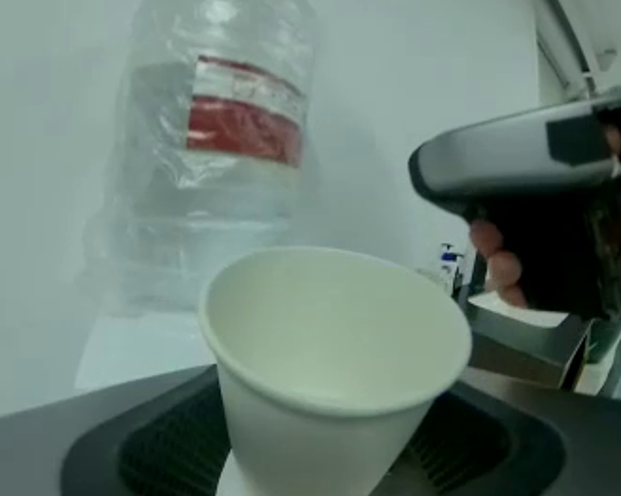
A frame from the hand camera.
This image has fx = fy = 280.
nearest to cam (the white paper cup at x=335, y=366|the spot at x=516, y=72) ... the white paper cup at x=335, y=366
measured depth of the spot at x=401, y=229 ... 75 centimeters
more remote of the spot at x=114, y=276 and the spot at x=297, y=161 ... the spot at x=297, y=161
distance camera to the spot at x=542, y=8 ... 120 centimeters
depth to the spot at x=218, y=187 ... 27 centimeters
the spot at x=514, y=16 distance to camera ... 97 centimeters
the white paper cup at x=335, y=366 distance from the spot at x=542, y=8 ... 249 centimeters
